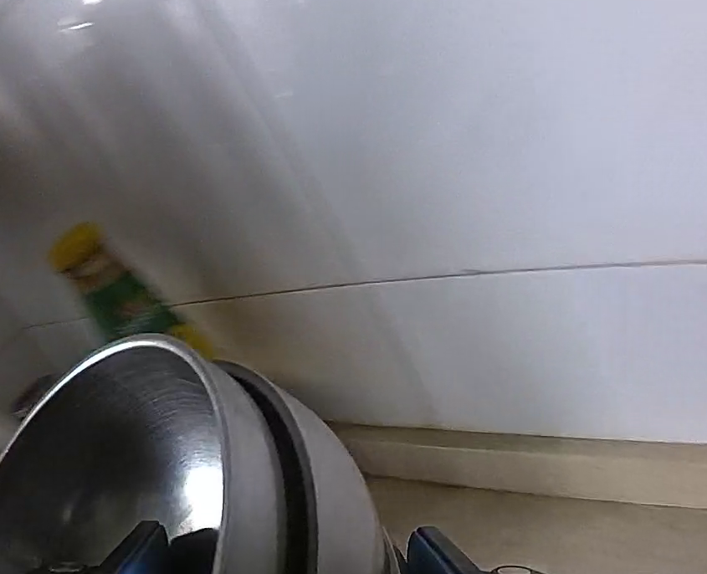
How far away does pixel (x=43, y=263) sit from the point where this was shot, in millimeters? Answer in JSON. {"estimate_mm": 497}
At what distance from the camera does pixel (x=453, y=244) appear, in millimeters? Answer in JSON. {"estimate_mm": 311}
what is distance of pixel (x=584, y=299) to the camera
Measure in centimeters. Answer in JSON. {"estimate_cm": 29.4}
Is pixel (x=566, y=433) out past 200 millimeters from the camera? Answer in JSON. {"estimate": true}
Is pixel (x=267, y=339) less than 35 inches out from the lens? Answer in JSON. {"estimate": true}
